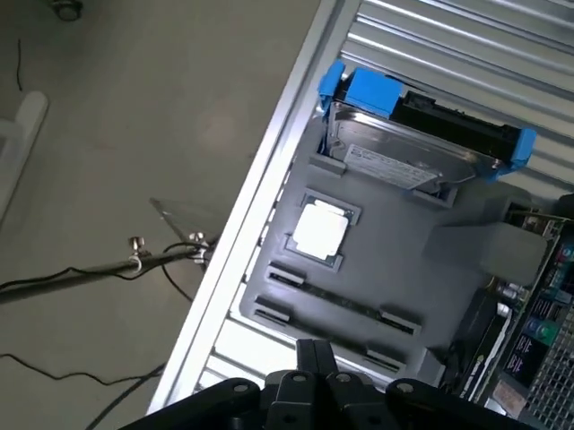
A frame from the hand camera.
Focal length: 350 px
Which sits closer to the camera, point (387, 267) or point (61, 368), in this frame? point (387, 267)
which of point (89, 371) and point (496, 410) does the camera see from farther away point (89, 371)
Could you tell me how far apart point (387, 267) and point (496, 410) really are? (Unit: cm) 15.3 cm
